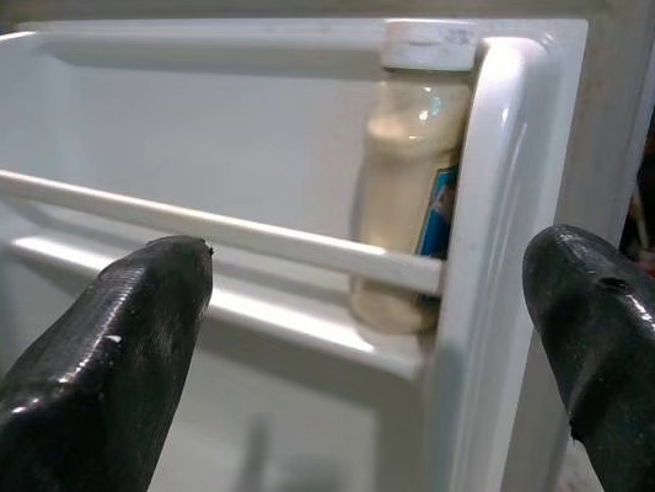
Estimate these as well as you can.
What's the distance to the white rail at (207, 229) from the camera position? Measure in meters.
0.264 m
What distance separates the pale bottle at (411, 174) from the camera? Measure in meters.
0.223 m
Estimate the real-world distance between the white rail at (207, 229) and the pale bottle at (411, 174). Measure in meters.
0.111 m
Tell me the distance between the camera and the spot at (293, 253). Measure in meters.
0.249 m
